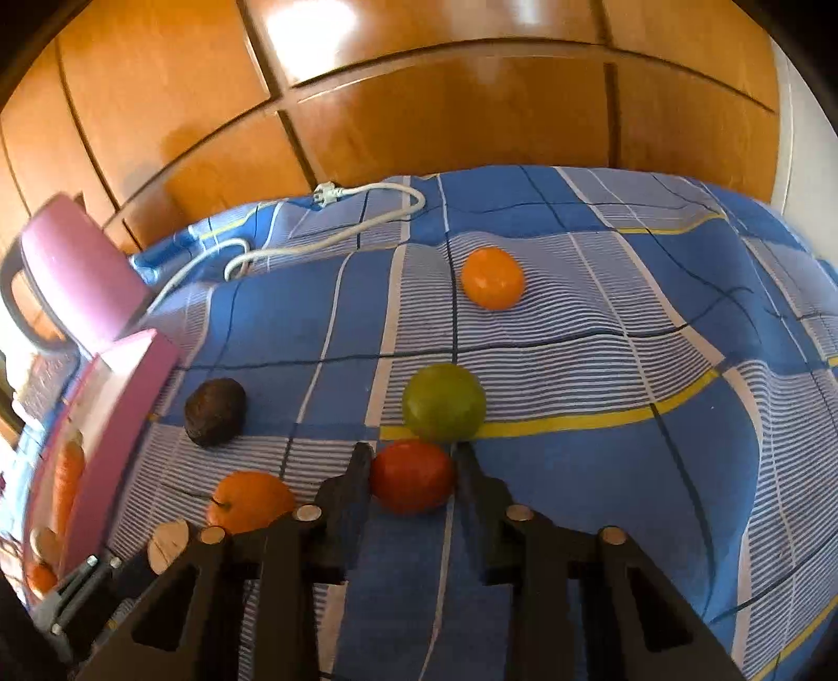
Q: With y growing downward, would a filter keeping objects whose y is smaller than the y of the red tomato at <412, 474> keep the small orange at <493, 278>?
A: yes
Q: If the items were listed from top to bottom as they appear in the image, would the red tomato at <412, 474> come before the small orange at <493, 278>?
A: no
